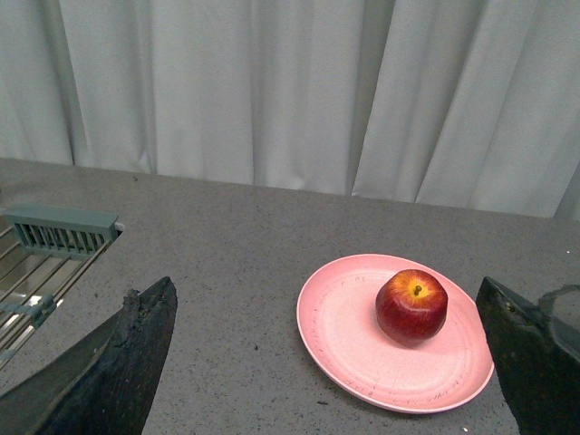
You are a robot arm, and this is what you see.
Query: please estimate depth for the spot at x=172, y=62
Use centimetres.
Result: 62.6 cm
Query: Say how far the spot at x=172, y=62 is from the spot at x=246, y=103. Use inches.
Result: 5.6 in
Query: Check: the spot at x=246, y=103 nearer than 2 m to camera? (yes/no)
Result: yes
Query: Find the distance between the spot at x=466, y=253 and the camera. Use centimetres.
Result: 59.2 cm
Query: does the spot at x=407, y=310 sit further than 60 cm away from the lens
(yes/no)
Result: no
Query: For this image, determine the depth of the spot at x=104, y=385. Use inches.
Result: 2.6 in
